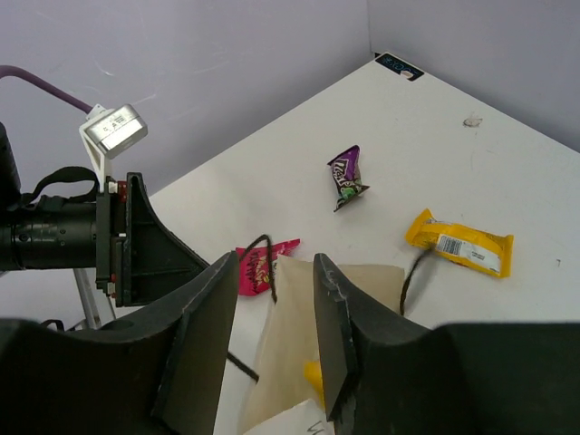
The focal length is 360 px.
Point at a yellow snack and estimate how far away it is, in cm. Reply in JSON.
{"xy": [482, 251], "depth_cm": 44.1}
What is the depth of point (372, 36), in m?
0.76
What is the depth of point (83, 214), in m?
0.28
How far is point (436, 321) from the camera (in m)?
0.43
